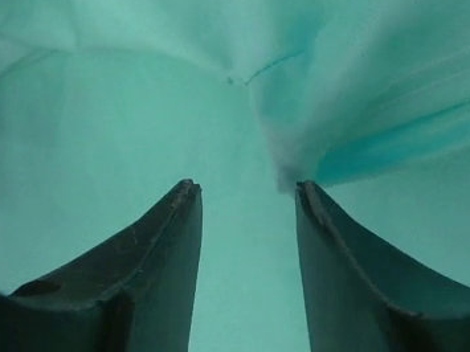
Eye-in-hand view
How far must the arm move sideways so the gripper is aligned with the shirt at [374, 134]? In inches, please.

Right: 1.8 in

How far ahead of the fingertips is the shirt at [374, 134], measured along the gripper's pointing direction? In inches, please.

1.5 in

